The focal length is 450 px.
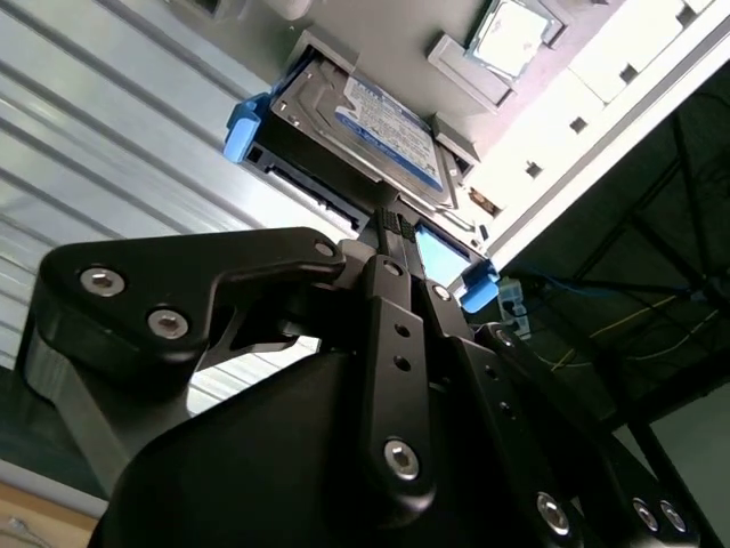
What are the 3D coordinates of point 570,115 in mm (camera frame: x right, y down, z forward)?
(139, -105, 300)

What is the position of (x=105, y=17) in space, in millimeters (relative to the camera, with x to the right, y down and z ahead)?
(-161, -159, 279)

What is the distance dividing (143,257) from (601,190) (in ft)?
4.174

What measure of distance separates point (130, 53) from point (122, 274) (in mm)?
280

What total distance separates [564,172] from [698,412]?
1.429 metres

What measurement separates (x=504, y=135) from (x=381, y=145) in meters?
0.149

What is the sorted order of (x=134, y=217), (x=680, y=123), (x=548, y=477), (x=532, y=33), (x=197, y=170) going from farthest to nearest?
(x=680, y=123) → (x=134, y=217) → (x=197, y=170) → (x=532, y=33) → (x=548, y=477)

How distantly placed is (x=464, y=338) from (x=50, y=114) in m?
0.341

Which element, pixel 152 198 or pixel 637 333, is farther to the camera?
pixel 637 333

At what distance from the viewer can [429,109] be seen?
29.4cm

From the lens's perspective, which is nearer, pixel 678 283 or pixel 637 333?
pixel 678 283

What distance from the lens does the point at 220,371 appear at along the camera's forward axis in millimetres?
443

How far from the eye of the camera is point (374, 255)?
0.125 m

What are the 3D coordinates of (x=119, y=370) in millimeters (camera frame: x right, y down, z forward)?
(-37, 15, 68)

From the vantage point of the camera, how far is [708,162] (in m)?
1.119

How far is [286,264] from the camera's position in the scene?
101 mm

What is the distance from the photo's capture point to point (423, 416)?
75 millimetres

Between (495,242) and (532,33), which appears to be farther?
(495,242)

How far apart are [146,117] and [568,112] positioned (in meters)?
0.288

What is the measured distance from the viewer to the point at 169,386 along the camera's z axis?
0.070 metres

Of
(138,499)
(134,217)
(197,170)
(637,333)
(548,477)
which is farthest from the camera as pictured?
(637,333)

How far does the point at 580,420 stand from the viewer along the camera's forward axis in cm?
10.0

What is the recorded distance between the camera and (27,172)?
33.7 centimetres
